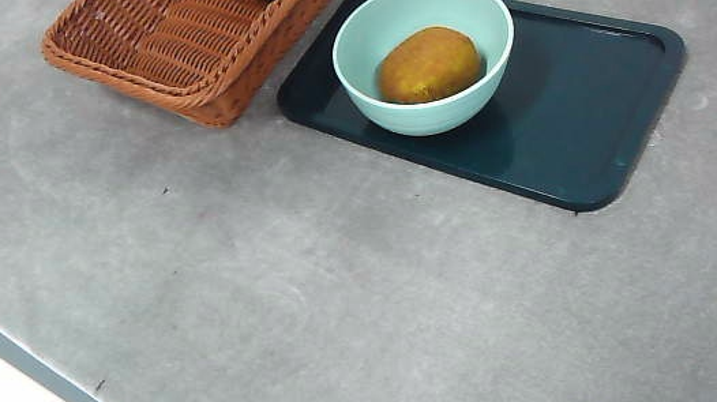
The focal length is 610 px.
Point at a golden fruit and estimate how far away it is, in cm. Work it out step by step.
Position in the image: (432, 64)
Opposite edges: (379, 88), (475, 45)
Span in the image = sqrt((475 - 379)^2 + (88 - 45)^2) = 105 px
True span ≈ 6.9 cm
Depth = focal length * true span / span in the image = 610 * 6.9 / 105 = 40.1 cm
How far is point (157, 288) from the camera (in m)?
0.44
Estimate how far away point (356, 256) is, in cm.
41.5
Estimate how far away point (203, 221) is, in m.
0.46
